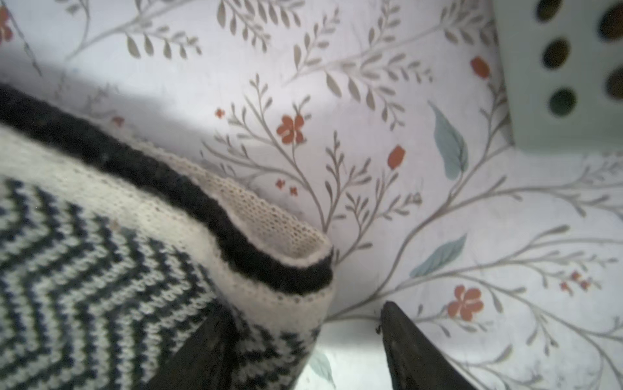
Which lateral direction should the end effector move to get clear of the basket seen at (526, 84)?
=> left
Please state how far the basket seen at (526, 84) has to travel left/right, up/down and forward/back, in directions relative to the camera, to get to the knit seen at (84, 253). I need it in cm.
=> left: 17.8; down: 6.2; forward: 1.2
